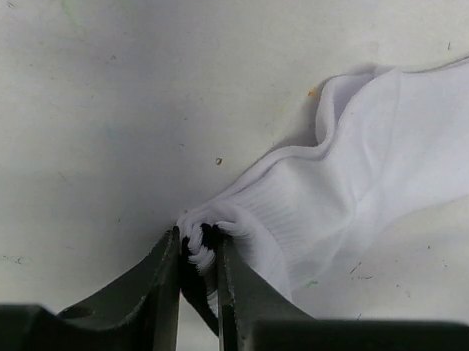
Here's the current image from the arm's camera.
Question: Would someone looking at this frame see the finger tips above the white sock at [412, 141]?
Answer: No

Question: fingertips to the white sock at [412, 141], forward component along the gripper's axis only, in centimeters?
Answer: 5.8 cm

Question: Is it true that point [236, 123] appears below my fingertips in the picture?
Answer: No

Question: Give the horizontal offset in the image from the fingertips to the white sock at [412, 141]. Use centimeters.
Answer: Right: 9.9 cm

